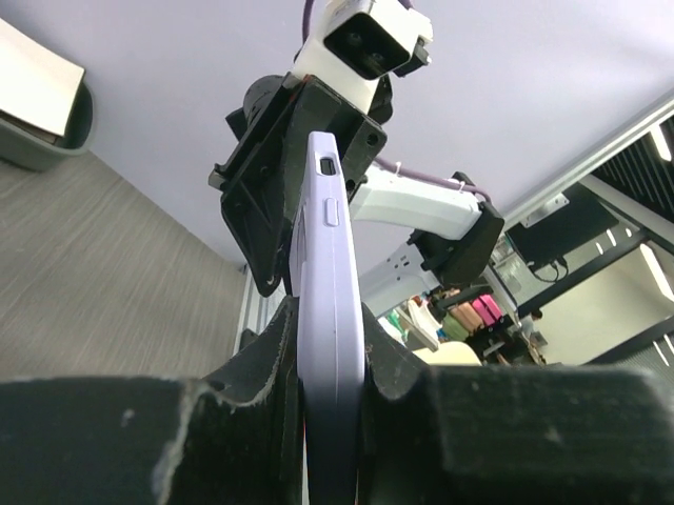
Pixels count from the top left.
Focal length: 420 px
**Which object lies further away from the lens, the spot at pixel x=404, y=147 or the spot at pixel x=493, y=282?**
The spot at pixel x=493, y=282, by depth.

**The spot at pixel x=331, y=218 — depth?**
I'd say 4.1 inches.

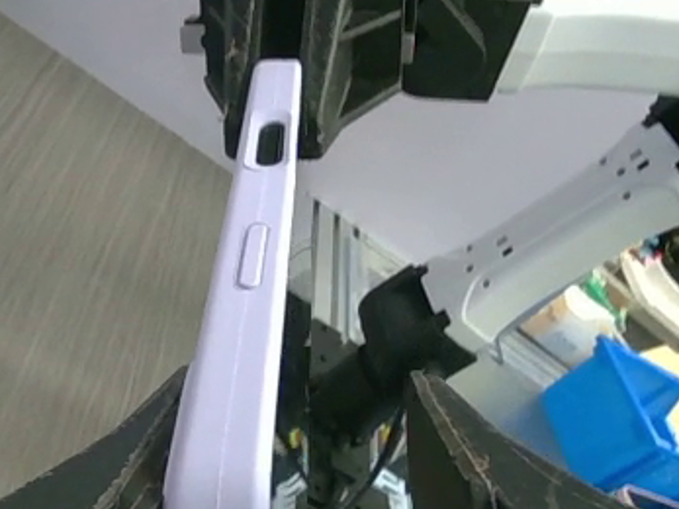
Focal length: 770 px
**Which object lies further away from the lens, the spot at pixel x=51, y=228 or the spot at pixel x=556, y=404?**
The spot at pixel x=556, y=404, by depth.

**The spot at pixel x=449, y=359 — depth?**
I'd say 21.9 inches.

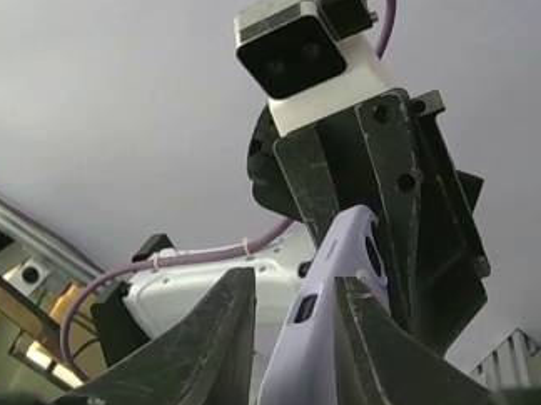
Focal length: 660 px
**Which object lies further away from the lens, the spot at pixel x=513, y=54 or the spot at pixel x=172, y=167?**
The spot at pixel x=172, y=167, by depth.

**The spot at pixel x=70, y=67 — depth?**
I'd say 32.8 inches.

